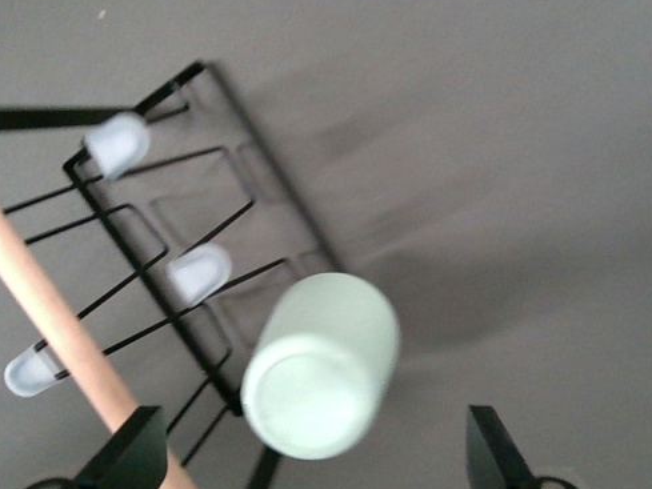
[request] Range to the spot at column 372, row 384? [centimetres]
[reply] Approx. 22.0 centimetres
[request] Need the camera-distance difference: the spot at column 396, row 215 minus the cup seen at column 320, row 363. [centimetres]
[reply] Approx. 13.9 centimetres
[request] What's the range from the camera to the rack seen at column 242, row 189? [centimetres]
[reply] Approx. 36.3 centimetres
[request] I'd like the distance from the camera to the spot at column 538, row 148. [centimetres]
[reply] Approx. 33.0 centimetres
[request] Distance of the spot at column 91, row 96 from the lens? [centimetres]
[reply] Approx. 36.2 centimetres
[request] what is distance of the spot at column 252, row 116 to the camera
[centimetres]
[reply] Approx. 35.0 centimetres
[request] In this picture, how far from the camera is the spot at column 590, row 369? [centimetres]
[reply] Approx. 36.0 centimetres
